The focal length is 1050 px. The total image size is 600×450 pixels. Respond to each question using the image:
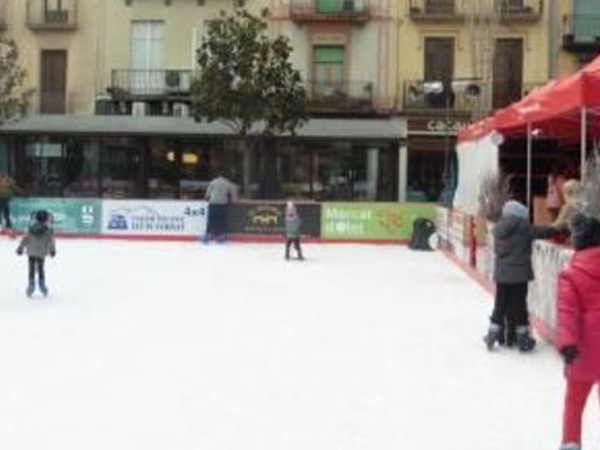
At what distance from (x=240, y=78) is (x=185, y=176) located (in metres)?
5.81

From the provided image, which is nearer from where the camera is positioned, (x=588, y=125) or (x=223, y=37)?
(x=588, y=125)

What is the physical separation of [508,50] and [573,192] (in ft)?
81.2

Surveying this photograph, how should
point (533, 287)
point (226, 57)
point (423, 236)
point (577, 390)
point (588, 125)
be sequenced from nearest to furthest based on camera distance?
1. point (577, 390)
2. point (533, 287)
3. point (588, 125)
4. point (423, 236)
5. point (226, 57)

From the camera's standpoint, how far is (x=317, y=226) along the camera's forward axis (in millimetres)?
24104

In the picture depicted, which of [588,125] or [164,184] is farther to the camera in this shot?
[164,184]

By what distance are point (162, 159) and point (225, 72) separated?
5797mm

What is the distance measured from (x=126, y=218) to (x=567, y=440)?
19.9 meters

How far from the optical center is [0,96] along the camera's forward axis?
31885 mm

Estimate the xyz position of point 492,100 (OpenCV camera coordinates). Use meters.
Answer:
(6.23, -4.04, 34.00)

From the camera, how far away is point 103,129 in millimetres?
33367

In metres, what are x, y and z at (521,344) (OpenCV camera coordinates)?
(1.95, 1.05, 9.33)

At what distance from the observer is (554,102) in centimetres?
1085

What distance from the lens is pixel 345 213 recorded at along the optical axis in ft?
79.0

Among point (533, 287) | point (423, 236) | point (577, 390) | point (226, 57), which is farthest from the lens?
point (226, 57)

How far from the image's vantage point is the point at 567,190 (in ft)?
33.7

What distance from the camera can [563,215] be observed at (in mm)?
10353

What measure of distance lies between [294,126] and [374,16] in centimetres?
584

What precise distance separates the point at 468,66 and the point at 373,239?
11362mm

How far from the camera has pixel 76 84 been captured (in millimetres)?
34907

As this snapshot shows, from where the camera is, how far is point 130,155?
33.9 meters

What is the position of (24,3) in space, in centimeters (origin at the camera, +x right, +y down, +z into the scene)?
(-941, -757, 3520)

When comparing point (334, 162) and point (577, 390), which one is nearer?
point (577, 390)
